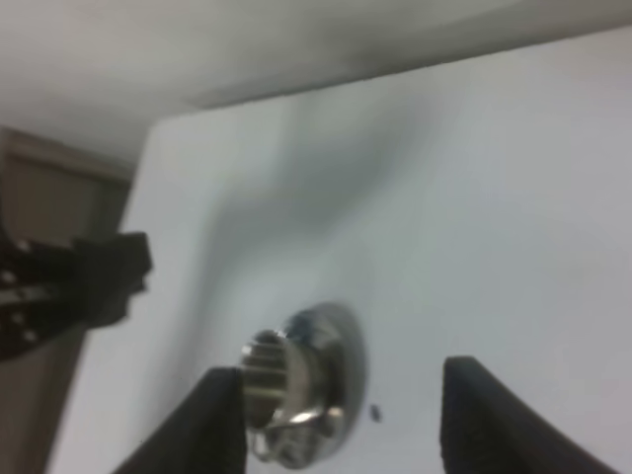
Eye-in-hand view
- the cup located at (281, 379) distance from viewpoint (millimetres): 347
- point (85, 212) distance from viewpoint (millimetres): 1228
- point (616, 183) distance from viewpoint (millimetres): 252
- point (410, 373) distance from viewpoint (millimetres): 319
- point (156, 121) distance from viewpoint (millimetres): 767
